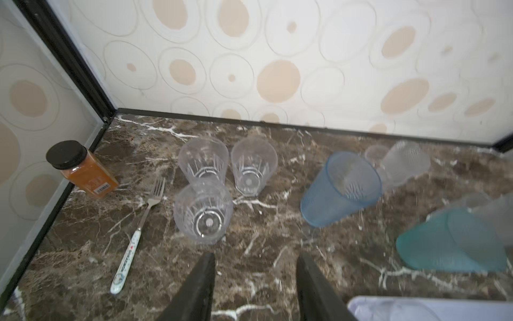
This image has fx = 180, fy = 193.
Operator: In a Cartesian frame with y pointing up over the image, would subtracting the y of the frosted tumbler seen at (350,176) from the y of the white handle give a negative or positive number?
Robot: negative
Operator: If the image were rotated 180 degrees, which side of the white handle would the frosted tumbler be on, right or left?
Robot: left
Operator: From the camera's view, to catch the white handle before it topples sideways into the frosted tumbler, put the support on its left or right side?
Robot: right
